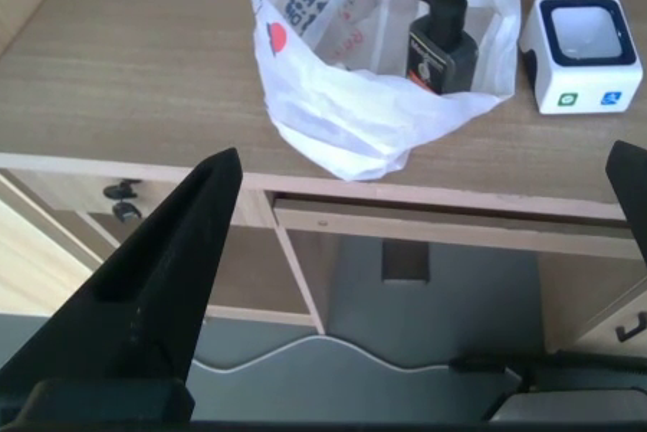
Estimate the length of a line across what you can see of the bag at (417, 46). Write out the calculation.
Physical span ≈ 25.9 cm
Edge pixels: (255, 46), (515, 46)
Apparent span = 515 - 255 = 260 px
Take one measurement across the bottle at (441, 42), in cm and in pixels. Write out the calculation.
Physical span ≈ 5.9 cm
Edge pixels: (410, 40), (476, 45)
Apparent span = sqrt((476 - 410)^2 + (45 - 40)^2) = 66 px
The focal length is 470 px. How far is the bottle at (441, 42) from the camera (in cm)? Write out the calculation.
Depth = focal length * physical span / apparent span = 470 * 5.9 / 66 = 42.0 cm
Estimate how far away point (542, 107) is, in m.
0.48
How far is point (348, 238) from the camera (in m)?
1.20
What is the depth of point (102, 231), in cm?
67.5
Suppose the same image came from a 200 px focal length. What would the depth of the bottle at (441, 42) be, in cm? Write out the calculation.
Depth = focal length * physical span / apparent span = 200 * 5.9 / 66 = 17.9 cm
